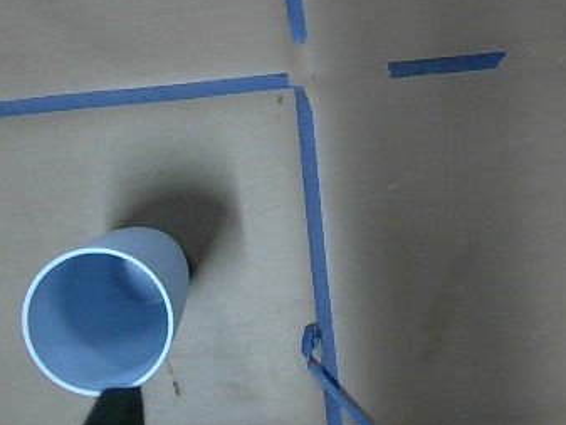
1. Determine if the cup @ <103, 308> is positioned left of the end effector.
Yes.
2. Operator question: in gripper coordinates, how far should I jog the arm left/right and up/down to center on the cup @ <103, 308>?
Left by 0.15 metres / down by 0.10 metres.
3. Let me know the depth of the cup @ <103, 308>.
0.48 metres.
